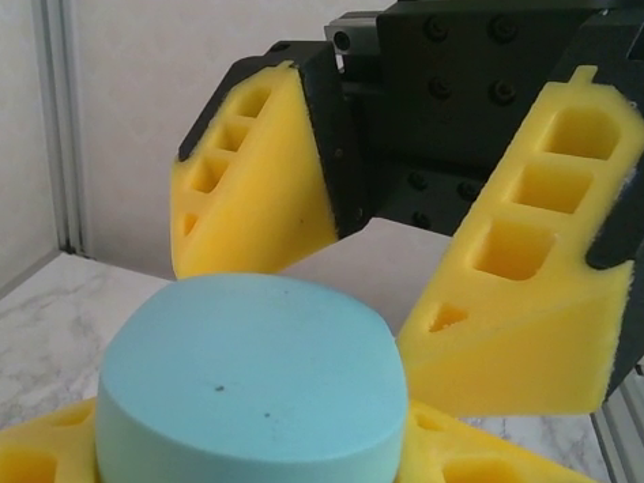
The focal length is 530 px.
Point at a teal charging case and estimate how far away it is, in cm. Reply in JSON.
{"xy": [252, 402], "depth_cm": 5.6}
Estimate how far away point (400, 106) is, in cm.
14.7
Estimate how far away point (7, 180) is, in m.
0.682
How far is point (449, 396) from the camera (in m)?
0.088
